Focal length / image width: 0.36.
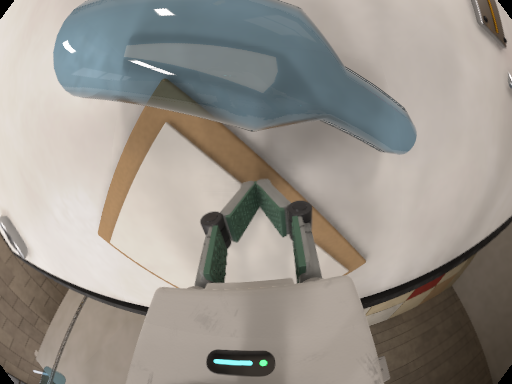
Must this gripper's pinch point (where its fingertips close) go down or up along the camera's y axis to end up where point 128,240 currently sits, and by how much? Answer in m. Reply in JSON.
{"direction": "down", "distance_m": 0.068}

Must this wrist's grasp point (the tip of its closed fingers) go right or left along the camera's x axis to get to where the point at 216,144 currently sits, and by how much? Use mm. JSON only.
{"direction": "left", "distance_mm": 37}

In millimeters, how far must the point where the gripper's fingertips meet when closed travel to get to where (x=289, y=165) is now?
48

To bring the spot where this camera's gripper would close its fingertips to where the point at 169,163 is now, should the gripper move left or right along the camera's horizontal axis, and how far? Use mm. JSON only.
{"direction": "left", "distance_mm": 85}

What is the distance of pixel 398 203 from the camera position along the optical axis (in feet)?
0.655

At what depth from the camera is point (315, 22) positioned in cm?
10.8

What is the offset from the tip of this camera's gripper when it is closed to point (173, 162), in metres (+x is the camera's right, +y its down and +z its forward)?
(-0.081, -0.033, 0.007)

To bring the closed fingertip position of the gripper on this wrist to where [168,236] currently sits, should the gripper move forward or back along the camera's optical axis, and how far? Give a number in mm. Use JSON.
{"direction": "forward", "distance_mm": 56}

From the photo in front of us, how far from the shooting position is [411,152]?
16.4cm

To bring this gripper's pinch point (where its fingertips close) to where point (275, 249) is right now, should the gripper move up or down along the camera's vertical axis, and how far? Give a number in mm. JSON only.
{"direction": "down", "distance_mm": 66}

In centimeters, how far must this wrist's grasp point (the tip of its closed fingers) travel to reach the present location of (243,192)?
1.9

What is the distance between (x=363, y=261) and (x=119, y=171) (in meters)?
0.360

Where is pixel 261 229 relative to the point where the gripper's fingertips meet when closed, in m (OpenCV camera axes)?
(0.005, 0.037, 0.046)

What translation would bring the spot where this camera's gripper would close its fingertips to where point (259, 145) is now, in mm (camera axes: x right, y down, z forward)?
(2, -47, 11)

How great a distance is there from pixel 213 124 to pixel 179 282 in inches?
10.23

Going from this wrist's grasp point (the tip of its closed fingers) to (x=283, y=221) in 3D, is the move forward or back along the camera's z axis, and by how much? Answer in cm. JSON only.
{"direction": "back", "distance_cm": 3.7}

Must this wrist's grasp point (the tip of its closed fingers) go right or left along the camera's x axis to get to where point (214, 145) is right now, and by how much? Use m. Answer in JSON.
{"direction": "left", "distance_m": 0.039}

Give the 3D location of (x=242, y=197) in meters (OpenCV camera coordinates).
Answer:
(-0.010, 0.004, 0.138)

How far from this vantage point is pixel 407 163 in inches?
6.73

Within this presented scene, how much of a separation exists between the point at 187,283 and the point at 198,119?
0.256 meters
